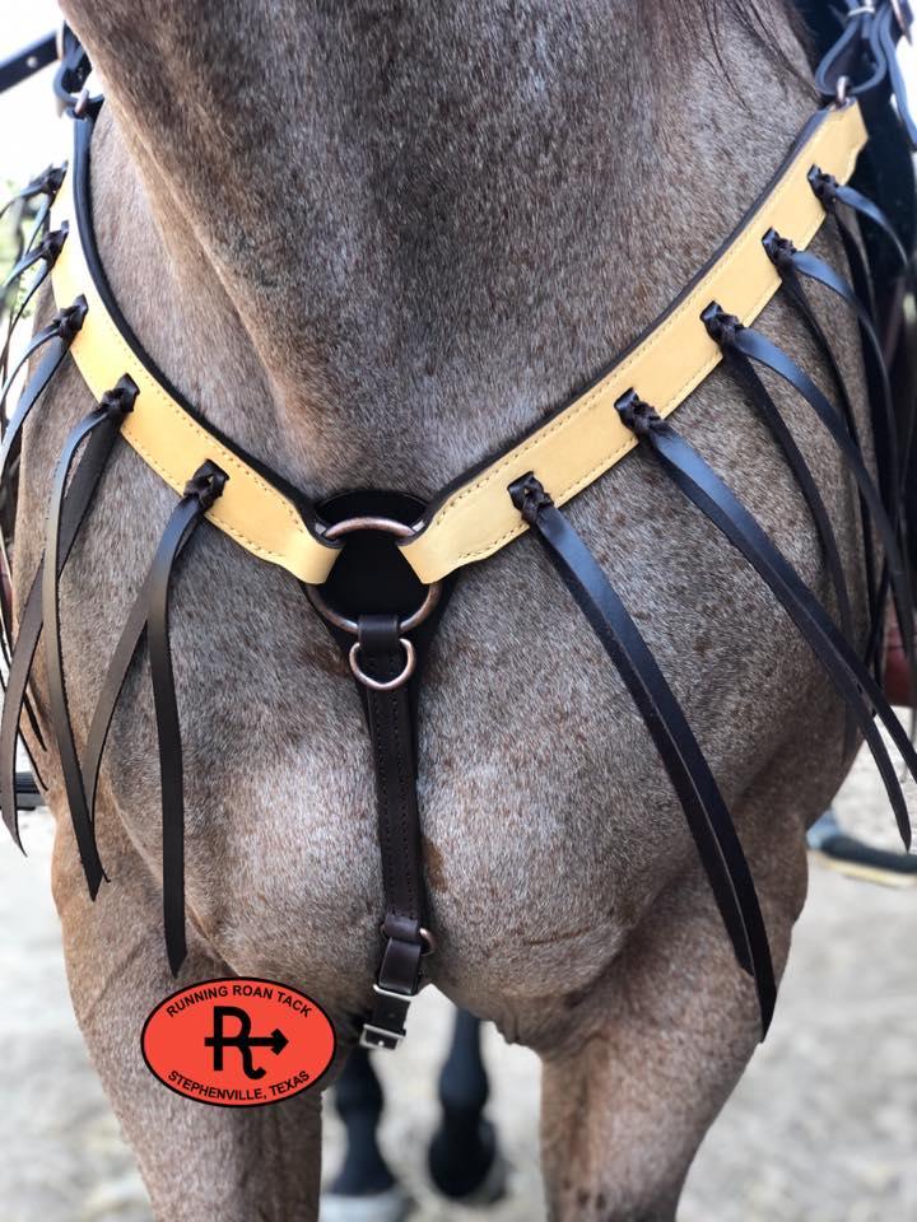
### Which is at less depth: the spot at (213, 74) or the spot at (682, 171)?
The spot at (213, 74).

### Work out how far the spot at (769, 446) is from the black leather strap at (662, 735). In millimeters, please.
183 millimeters.

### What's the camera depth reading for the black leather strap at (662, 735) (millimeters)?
1101 millimeters.

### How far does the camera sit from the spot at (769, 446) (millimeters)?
1141 millimeters.

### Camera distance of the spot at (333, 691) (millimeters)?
1127 millimeters.

